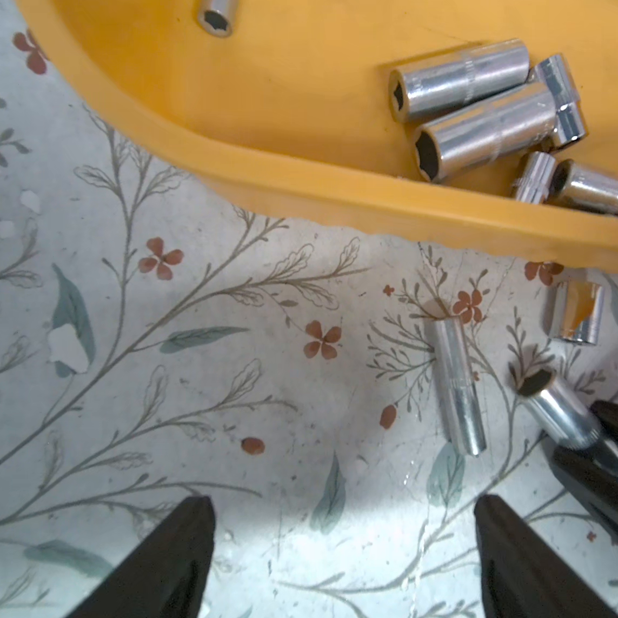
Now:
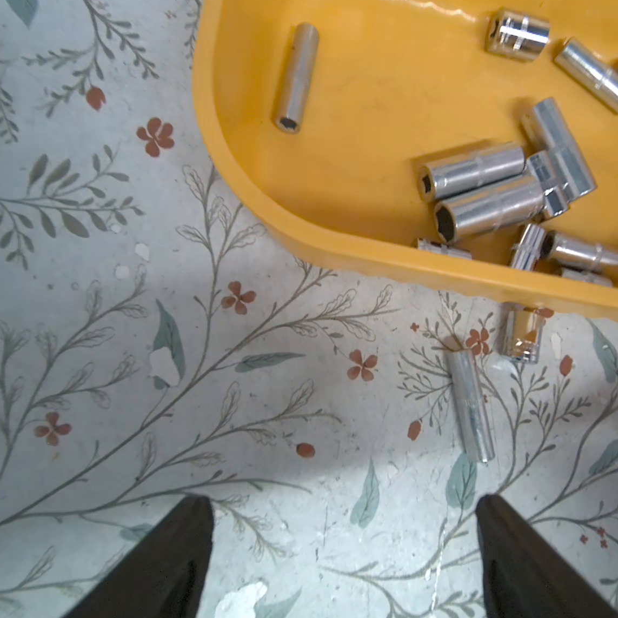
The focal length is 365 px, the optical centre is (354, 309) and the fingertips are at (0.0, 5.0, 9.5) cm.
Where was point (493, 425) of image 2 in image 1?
[485, 407]
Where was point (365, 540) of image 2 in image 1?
[328, 548]
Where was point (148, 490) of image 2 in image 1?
[56, 500]
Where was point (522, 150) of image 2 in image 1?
[526, 52]
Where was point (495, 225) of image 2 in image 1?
[492, 154]
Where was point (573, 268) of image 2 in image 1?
[592, 209]
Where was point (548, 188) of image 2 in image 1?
[562, 104]
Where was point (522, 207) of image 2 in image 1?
[527, 128]
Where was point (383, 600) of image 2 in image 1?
[350, 616]
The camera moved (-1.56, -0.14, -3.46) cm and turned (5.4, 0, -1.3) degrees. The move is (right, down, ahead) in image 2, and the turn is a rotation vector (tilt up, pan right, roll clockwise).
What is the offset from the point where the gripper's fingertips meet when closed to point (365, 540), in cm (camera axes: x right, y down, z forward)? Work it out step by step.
Same point in image 1: (328, 548)
Lens distortion: small
Corrected for the turn = (328, 548) rotated by (-5.4, 0, 1.3) degrees = (320, 600)
Disparity in y = 600 - 540 = 60 px
Pixels from centre = 600 - 309 = 291 px
Depth = (focal length * move down - pixels from centre * move ahead) / disparity = (365 * (-0.14) - 291 * (-3.46)) / 60 = (-51.1 - (-1006.86)) / 60 = 955.76 / 60 = 15.9 cm
Right of the camera ≈ 0.5 cm
Down from the camera ≈ 9.4 cm
From the fingertips = (right, down, depth) - fingertips = (0.5, 9.4, 15.9) - (0.0, 5.0, 9.5) = (0.5, 4.4, 6.4) cm
Between the fingers? no
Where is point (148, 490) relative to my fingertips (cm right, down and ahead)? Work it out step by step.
Same point in image 1: (56, 500)
Lens distortion: small
Corrected for the turn = (56, 500) rotated by (-5.4, 0, 1.3) degrees = (34, 539)
Disparity in x = 34 - 148 = -114 px
Pixels from centre = 34 - 354 = -320 px
Depth = (focal length * move right - pixels from centre * move ahead) / disparity = (365 * (-1.56) - (-320) * (-3.46)) / (-114) = (-569.4 - 1107.2) / (-114) = -1676.6 / (-114) = 14.7 cm
Right of the camera ≈ -8.3 cm
Down from the camera ≈ 6.8 cm
From the fingertips = (right, down, depth) - fingertips = (-8.3, 6.8, 14.7) - (0.0, 5.0, 9.5) = (-8.3, 1.8, 5.2) cm
Between the fingers? no
